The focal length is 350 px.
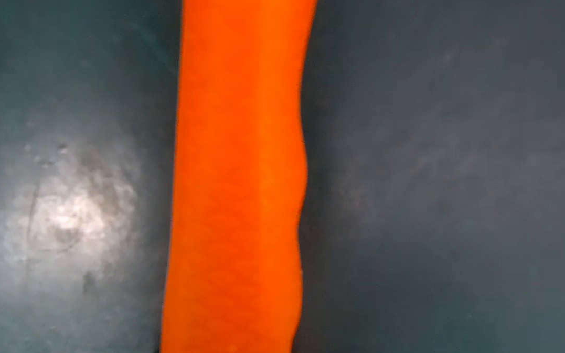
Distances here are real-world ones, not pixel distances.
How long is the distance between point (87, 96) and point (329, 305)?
0.070 metres

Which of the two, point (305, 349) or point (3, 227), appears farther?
point (305, 349)

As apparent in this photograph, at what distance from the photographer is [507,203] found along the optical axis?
8.6cm

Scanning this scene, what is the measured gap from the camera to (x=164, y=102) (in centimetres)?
6.2

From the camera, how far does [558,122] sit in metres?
0.079

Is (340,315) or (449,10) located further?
(340,315)

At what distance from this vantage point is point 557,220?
3.53 inches

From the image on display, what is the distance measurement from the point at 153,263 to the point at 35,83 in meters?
0.042

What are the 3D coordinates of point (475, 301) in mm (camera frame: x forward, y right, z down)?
(96, 45, 28)

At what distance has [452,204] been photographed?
0.083 metres

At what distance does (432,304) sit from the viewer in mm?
95

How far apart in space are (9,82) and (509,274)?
114 mm

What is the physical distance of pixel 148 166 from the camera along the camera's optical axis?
67 mm

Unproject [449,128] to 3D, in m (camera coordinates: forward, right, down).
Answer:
(0.076, 0.031, -0.008)

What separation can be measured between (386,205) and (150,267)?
53mm

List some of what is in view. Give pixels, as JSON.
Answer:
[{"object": "orange-handled sickle", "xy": [237, 145]}]

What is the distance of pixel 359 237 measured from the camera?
0.083m
